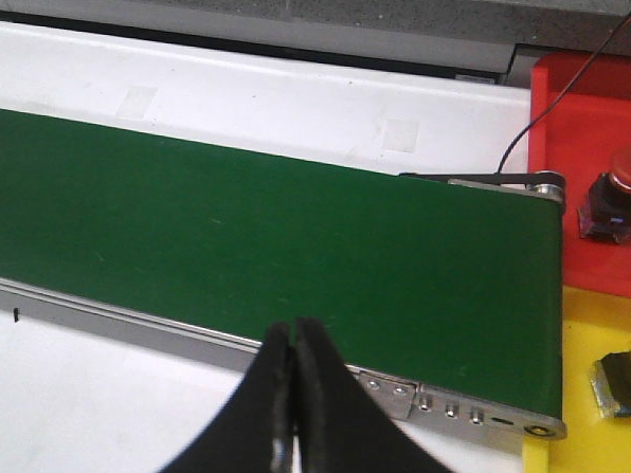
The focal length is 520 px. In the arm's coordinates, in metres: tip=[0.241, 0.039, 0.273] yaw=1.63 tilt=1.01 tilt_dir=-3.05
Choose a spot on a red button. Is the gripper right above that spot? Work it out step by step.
Red button: pixel (622, 160)
Where the gripper would land: below the picture
Offset right in the picture: about 0.213 m
Offset up in the picture: about 0.205 m
Picture right, in the arm's axes = (cos(yaw), sin(yaw)) = (cos(1.63), sin(1.63)) = (-0.059, 0.998)
Picture up, in the arm's axes = (-sin(yaw), cos(yaw)) = (-0.998, -0.059)
Move = offset right * picture right + offset up * picture up = 0.213 * (-0.059, 0.998) + 0.205 * (-0.998, -0.059) = (-0.217, 0.200) m
Target = tip + move = (0.241, 0.039) + (-0.217, 0.200) = (0.024, 0.239) m
Distance to move = sqrt((-0.217)^2 + 0.200^2) = 0.295 m
Lined up (within 0.02 m)? 0.295 >= 0.02, so no
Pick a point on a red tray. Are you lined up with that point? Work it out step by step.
Red tray: pixel (574, 142)
Where the gripper would land: below the picture
Offset right in the picture: about 0.234 m
Offset up in the picture: about 0.294 m
Picture right, in the arm's axes = (cos(yaw), sin(yaw)) = (cos(1.63), sin(1.63)) = (-0.059, 0.998)
Picture up, in the arm's axes = (-sin(yaw), cos(yaw)) = (-0.998, -0.059)
Move = offset right * picture right + offset up * picture up = 0.234 * (-0.059, 0.998) + 0.294 * (-0.998, -0.059) = (-0.307, 0.216) m
Target = tip + move = (0.241, 0.039) + (-0.307, 0.216) = (-0.066, 0.255) m
Distance to move = sqrt((-0.307)^2 + 0.216^2) = 0.375 m
Lined up (within 0.02 m)? 0.375 >= 0.02, so no
